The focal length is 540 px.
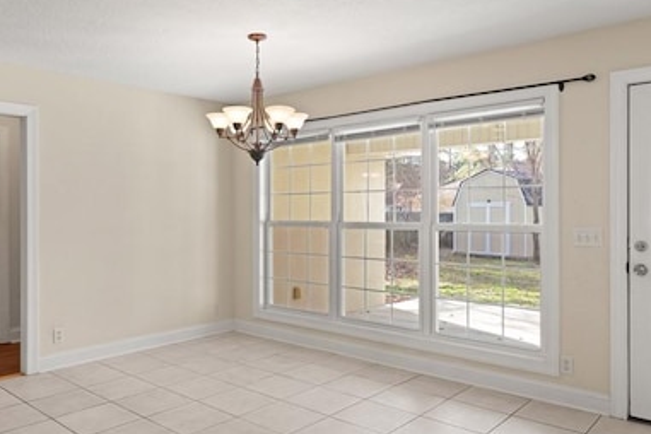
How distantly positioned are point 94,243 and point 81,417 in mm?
1731

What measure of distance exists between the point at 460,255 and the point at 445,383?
982mm

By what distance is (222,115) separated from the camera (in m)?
3.38

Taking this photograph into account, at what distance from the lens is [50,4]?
287 cm

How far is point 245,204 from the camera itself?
5681 mm

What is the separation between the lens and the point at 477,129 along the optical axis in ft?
13.8

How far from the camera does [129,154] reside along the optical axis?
475 centimetres

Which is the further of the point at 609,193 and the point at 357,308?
the point at 357,308

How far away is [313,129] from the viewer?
5127mm

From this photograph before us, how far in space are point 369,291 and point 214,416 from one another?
199 cm

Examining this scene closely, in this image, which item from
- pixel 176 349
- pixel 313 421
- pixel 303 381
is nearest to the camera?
pixel 313 421

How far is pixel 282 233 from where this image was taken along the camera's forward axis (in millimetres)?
5550

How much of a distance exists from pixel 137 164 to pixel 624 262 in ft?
12.7

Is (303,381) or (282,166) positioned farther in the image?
(282,166)

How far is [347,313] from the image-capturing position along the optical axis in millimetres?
4966

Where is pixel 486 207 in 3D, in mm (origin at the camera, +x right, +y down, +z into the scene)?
(1186, -67, 4172)

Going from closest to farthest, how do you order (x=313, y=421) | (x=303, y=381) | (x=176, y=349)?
(x=313, y=421)
(x=303, y=381)
(x=176, y=349)

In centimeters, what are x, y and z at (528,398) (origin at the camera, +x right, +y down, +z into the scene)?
(138, 126, 383)

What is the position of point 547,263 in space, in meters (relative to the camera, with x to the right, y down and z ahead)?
(1.50, 0.32, 3.83)

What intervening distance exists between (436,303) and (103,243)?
2878 mm

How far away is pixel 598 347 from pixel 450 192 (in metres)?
1.49

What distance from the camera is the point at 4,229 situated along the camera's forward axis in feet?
17.1

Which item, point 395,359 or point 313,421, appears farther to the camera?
point 395,359
